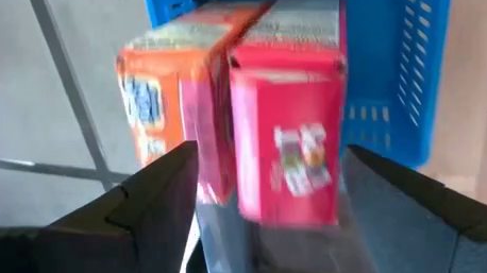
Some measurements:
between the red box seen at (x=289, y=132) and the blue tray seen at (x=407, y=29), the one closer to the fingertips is the red box.
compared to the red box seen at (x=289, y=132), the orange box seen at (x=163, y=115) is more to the left in this shot.
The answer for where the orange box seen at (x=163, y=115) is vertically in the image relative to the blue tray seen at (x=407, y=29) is down.
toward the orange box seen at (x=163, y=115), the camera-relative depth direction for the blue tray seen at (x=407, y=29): closer
